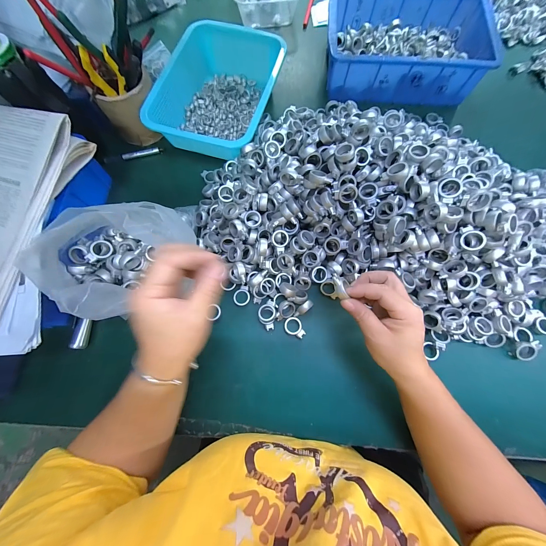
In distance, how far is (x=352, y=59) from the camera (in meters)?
0.409

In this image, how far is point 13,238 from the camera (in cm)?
27.8

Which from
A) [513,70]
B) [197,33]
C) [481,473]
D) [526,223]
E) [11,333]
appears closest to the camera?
[481,473]

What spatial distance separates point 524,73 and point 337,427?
31.29 inches

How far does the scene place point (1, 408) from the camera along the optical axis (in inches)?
12.82

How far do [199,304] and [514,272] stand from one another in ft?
1.315

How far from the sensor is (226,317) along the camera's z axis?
14.16 inches

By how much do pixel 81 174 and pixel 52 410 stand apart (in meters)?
0.387

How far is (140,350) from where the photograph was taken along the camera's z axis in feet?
0.657

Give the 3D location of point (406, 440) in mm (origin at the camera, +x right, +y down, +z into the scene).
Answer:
(176, 221, 307)

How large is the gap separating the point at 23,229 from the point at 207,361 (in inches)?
11.15

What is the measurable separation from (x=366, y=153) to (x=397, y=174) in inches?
2.39

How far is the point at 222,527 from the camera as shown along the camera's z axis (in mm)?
163

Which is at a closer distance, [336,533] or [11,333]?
[336,533]

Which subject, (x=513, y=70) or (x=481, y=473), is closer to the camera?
(x=481, y=473)

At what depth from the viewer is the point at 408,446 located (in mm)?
305

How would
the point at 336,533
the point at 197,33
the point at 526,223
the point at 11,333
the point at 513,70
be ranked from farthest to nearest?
the point at 513,70 > the point at 197,33 > the point at 526,223 > the point at 11,333 > the point at 336,533

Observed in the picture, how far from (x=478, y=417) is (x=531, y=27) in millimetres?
814

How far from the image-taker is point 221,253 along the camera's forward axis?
37.1cm

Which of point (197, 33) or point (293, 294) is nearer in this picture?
point (293, 294)

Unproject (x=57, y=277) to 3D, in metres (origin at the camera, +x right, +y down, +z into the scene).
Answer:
(-0.259, 0.006, 0.280)

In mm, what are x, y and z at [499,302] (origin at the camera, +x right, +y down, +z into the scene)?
(326, 42, 335)

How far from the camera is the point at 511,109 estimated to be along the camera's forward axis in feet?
1.630
